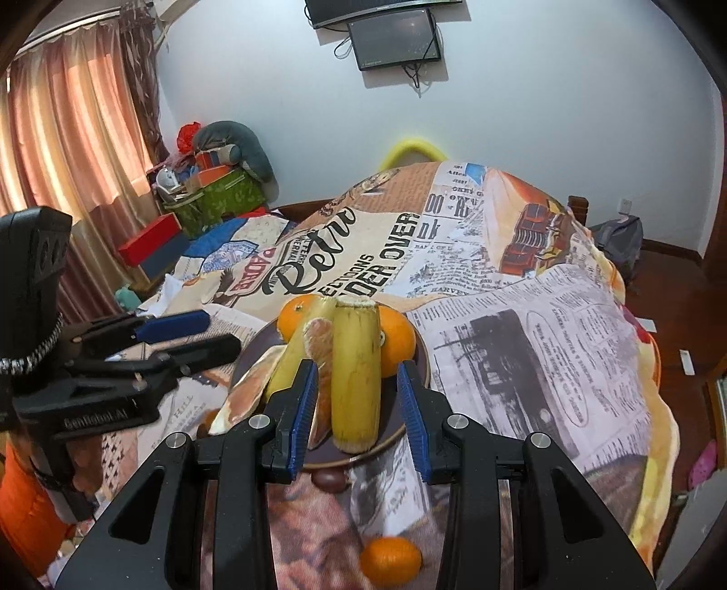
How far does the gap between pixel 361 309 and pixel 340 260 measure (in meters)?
0.294

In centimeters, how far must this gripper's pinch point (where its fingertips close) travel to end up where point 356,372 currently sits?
5.5

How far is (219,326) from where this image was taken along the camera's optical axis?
346 mm

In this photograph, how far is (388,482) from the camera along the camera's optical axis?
6.86 inches

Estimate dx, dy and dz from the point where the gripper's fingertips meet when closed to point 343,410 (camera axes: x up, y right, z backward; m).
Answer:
(-0.038, -0.009, -0.053)

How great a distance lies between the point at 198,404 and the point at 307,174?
1.589m

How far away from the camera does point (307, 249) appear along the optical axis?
49.9 cm

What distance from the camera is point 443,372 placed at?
0.238 m

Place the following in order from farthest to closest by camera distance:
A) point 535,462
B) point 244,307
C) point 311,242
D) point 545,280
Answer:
point 311,242, point 244,307, point 545,280, point 535,462

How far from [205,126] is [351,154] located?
3.197ft

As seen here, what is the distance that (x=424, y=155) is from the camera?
49.86 inches

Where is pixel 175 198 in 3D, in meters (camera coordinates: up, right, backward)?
(0.653, -1.139, -1.428)

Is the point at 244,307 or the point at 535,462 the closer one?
the point at 535,462

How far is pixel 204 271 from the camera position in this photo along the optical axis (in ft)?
2.885

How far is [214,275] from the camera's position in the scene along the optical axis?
1.544 feet

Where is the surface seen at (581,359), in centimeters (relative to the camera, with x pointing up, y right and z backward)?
(-5.9, 22.7, -21.0)

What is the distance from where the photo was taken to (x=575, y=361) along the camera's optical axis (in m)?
0.212

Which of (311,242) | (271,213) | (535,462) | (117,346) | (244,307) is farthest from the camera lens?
(271,213)

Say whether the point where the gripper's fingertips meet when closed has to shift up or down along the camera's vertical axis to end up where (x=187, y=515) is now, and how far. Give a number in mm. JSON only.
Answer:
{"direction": "down", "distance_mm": 18}

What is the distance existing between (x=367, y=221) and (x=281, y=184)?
138.2 centimetres

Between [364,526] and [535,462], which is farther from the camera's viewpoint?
[364,526]

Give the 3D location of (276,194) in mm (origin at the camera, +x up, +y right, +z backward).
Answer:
(711, -526, -1735)

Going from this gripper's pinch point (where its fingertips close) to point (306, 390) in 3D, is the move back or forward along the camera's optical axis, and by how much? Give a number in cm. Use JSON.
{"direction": "back", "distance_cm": 3.3}

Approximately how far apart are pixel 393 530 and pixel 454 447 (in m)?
0.137

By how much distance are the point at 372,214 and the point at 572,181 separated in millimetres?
1294

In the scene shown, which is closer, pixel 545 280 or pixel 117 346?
pixel 117 346

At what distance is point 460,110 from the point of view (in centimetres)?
105.2
